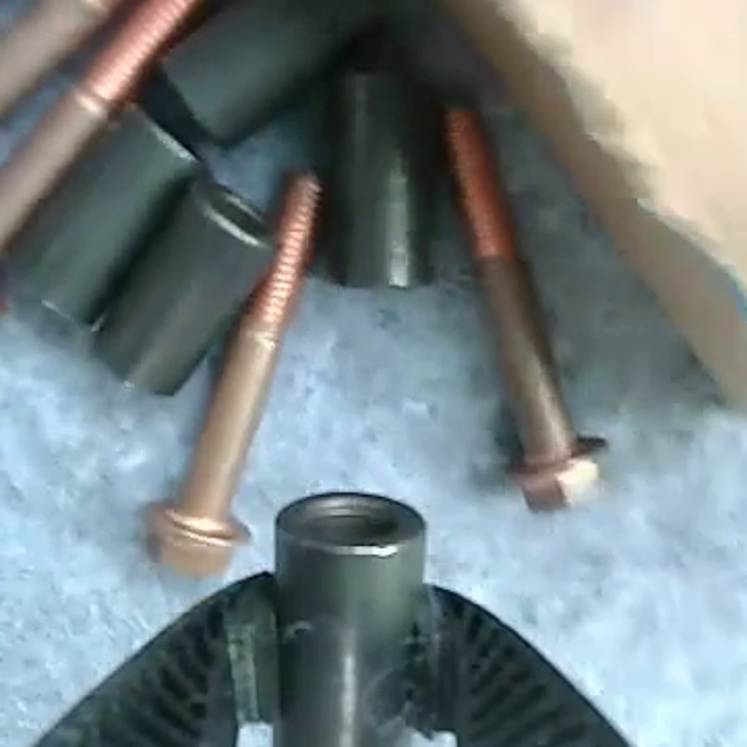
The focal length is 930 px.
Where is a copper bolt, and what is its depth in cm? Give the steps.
Pixel: (195, 532)
Edges: (179, 569), (311, 259)
Apparent size = √((311 − 179)² + (569 − 259)²) = 337 px
True size ≈ 6.1 cm
Distance = focal length × true size ÷ apparent size = 930 × 6.1 ÷ 337 = 16.8 cm
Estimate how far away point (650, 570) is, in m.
0.188
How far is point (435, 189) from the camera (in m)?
0.159
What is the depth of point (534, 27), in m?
0.115
